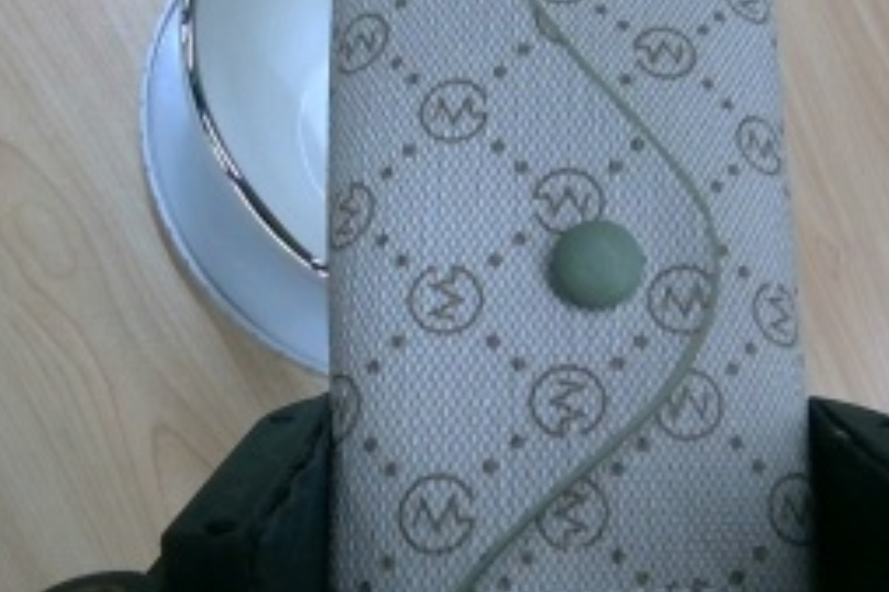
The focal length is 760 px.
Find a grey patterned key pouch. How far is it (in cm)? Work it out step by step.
Pixel: (572, 499)
Edge pixels: (334, 345), (796, 345)
Span in pixels = 796 - 334 = 462 px
Real span: about 5.3 cm
Distance = focal length * real span / span in pixels = 760 * 5.3 / 462 = 8.7 cm
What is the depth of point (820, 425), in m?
0.088
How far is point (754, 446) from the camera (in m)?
0.086
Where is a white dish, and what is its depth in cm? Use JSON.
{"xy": [264, 281], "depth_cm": 24.0}
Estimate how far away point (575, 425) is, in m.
0.084
